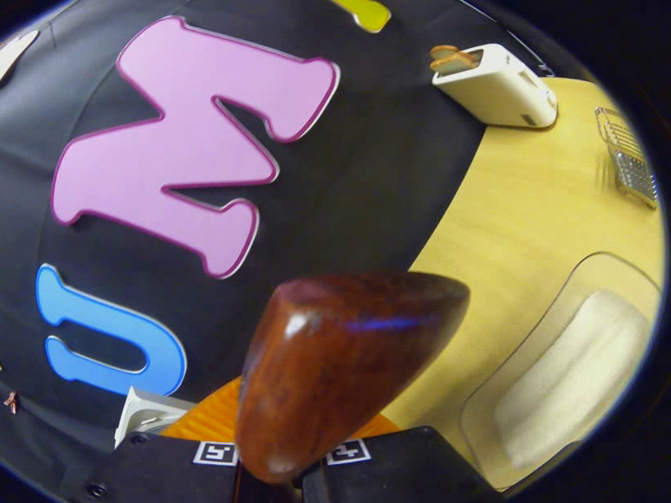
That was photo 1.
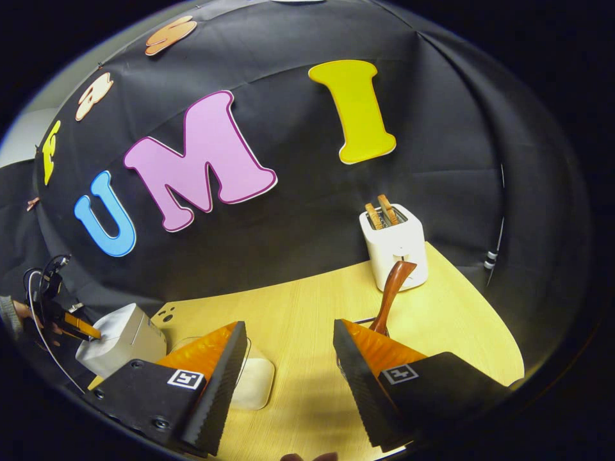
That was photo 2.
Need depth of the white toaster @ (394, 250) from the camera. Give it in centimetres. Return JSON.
{"value_cm": 38.8}
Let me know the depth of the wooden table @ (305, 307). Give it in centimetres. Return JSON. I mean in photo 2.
{"value_cm": 50.0}
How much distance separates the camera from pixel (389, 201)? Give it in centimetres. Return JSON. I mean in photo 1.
{"value_cm": 41.2}
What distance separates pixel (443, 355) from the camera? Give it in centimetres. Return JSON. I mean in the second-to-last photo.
{"value_cm": 37.7}
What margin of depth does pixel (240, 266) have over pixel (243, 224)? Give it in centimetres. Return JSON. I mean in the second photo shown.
{"value_cm": 8.9}
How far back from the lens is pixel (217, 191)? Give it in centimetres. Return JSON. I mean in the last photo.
{"value_cm": 44.4}
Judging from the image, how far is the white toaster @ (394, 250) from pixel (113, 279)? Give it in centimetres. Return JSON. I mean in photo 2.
{"value_cm": 102.6}
